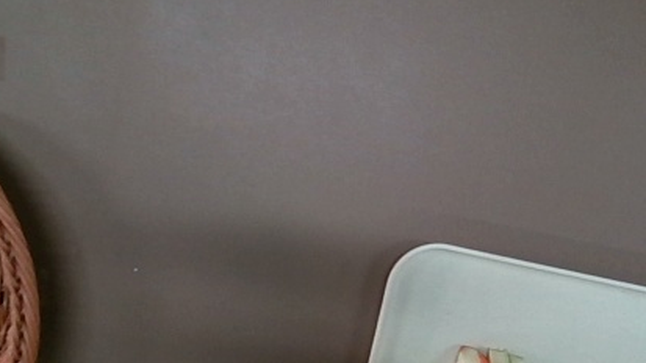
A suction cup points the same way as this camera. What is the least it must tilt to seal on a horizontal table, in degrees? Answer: roughly 3°
